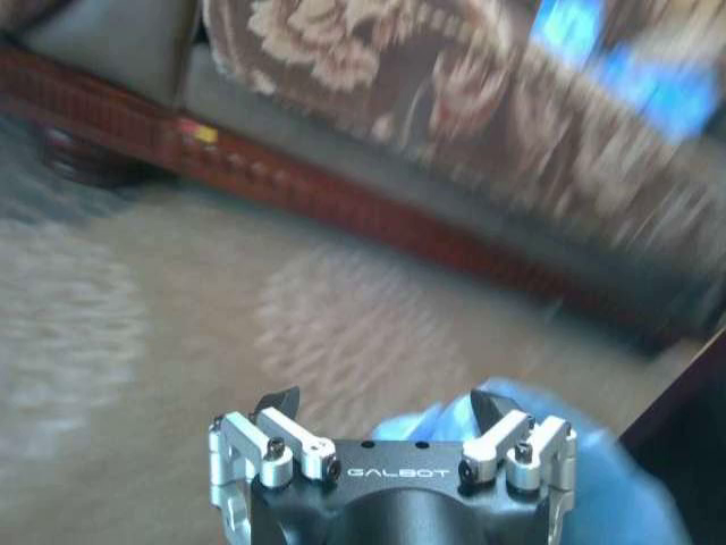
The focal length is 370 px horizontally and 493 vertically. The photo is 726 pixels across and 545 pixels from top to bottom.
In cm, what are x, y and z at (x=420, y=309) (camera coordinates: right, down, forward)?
(11.8, 5.8, 84.5)

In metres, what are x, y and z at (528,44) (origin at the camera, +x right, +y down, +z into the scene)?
(0.267, -0.289, 0.616)

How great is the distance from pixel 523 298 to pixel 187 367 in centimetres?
89.0

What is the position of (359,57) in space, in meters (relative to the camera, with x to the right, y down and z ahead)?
(-0.014, -0.244, 0.551)

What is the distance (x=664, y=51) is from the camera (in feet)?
3.42

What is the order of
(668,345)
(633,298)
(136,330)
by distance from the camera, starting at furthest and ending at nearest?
(668,345)
(633,298)
(136,330)

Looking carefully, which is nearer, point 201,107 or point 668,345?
point 201,107

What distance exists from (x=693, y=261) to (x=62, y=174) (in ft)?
4.48

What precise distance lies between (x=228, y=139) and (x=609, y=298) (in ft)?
3.38

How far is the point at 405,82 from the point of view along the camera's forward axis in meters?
0.58

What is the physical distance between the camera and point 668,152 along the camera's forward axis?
0.76m

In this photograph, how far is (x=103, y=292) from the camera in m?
0.55

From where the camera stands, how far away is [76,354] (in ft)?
1.58

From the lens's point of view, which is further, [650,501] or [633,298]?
[633,298]

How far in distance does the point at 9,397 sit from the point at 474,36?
0.72m

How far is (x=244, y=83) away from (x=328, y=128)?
168 mm

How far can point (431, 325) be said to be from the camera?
2.710 feet

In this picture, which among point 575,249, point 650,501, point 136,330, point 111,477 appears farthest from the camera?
point 575,249

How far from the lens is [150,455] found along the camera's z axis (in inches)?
17.45

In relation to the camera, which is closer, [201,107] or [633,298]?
[201,107]

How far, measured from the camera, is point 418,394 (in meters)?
0.68

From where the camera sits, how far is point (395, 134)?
0.62 m

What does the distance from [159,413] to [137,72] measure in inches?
15.62
